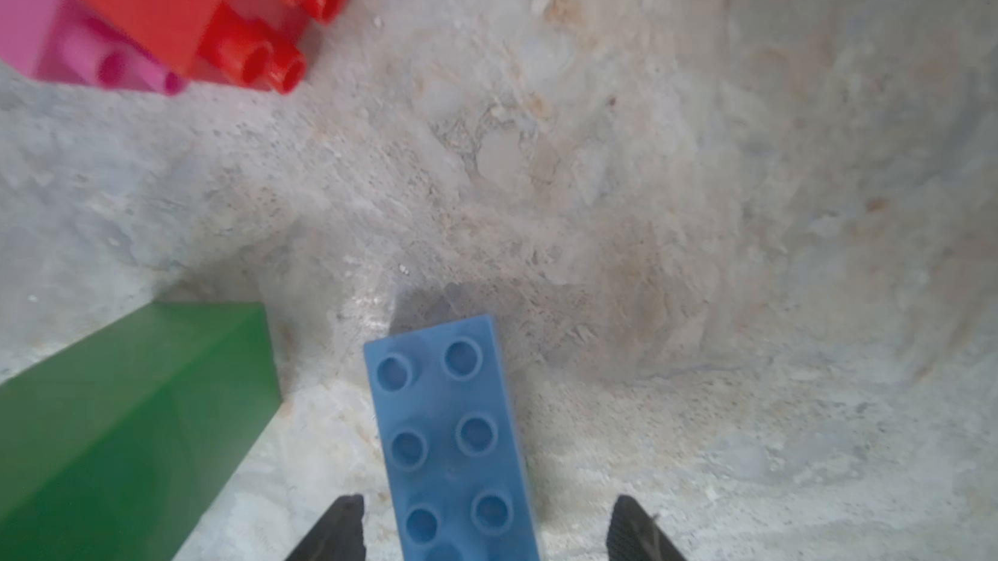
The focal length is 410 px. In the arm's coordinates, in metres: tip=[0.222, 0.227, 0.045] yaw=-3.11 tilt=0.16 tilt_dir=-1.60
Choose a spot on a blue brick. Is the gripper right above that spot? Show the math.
Blue brick: pixel (453, 449)
Where the gripper would land: (486, 511)
Offset right in the image ≈ -0.008 m
Offset up in the image ≈ 0.013 m
Image right, in the arm's axes = (cos(yaw), sin(yaw)) = (cos(-3.11), sin(-3.11)) = (-1.000, -0.032)
Image up, in the arm's axes = (-sin(yaw), cos(yaw)) = (0.032, -1.000)
Move = offset right × image right + offset up × image up = -0.008 × (-1.000, -0.032) + 0.013 × (0.032, -1.000) = (0.008, -0.013) m
Goal = tip + move = (0.222, 0.227) + (0.008, -0.013) = (0.230, 0.214) m
Distance to move = √(0.008² + (-0.013)²) = 0.015 m
Lined up (within 0.02 m)? 0.015 < 0.02, so yes
